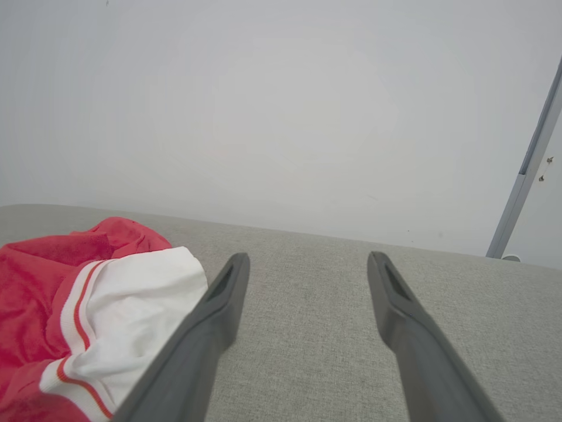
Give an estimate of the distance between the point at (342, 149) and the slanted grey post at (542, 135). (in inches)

Estimated: 15.0 in.

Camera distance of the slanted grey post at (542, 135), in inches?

The camera is 19.8 in from the slanted grey post at (542, 135).

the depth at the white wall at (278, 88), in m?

0.526 m or so.

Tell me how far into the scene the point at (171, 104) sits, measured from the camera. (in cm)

Maybe 57.7 cm.

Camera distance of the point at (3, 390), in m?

About 0.159 m.

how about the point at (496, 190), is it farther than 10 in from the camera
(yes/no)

yes

